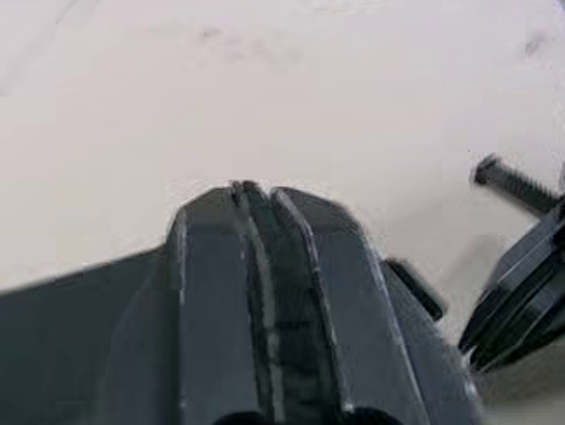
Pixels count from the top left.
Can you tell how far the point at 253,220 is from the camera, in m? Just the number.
0.080
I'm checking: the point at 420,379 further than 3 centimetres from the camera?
yes
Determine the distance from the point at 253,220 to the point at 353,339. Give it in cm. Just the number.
2.3
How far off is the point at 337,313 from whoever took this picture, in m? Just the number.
0.065
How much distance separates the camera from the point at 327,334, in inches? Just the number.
2.5
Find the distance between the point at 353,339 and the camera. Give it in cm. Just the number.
6.2
